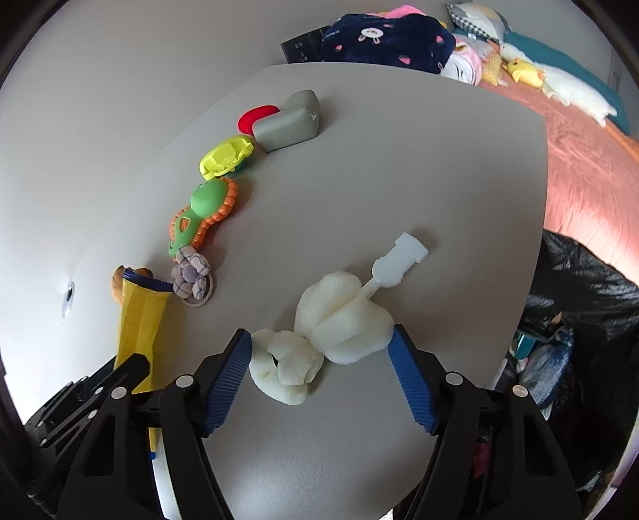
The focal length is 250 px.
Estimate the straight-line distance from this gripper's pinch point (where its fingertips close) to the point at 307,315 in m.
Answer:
0.021

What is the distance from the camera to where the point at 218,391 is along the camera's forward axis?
72mm

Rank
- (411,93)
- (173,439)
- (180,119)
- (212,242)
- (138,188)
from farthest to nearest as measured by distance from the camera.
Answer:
(180,119), (138,188), (411,93), (212,242), (173,439)

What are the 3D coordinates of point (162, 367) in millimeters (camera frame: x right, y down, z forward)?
(-118, 74, 144)

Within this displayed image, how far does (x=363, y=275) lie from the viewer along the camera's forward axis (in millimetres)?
138

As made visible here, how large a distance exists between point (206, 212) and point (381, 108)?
19.2 centimetres

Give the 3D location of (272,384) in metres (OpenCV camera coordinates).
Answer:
(-0.024, 0.057, 0.110)

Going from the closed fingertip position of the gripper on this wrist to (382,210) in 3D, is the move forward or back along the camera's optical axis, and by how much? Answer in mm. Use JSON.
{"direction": "forward", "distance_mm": 23}

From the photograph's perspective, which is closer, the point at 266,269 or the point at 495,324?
the point at 495,324

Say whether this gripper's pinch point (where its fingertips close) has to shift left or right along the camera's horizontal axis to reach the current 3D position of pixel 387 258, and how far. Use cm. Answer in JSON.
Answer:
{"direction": "right", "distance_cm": 3.4}

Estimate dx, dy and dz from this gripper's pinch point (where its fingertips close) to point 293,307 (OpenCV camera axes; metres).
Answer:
(-0.017, -0.014, 0.011)

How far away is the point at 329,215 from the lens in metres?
0.161

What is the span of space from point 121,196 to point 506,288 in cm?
48.4

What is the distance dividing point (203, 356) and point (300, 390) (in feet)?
0.241

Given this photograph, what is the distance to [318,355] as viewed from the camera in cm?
11.1

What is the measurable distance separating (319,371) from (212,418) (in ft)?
0.223

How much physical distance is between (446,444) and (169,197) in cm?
29.9

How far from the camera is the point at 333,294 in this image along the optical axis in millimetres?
115

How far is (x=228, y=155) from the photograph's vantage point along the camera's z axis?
0.183 metres

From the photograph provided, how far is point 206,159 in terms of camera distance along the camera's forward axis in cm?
18.3

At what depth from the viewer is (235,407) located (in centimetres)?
12.2

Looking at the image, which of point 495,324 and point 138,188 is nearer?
point 495,324

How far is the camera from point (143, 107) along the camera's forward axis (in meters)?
0.240

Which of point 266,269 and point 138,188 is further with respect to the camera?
point 138,188

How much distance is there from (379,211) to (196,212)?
133mm

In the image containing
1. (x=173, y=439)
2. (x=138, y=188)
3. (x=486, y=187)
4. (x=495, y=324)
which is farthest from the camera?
(x=138, y=188)

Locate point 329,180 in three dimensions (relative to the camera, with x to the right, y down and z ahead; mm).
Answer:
(7, -66, 174)
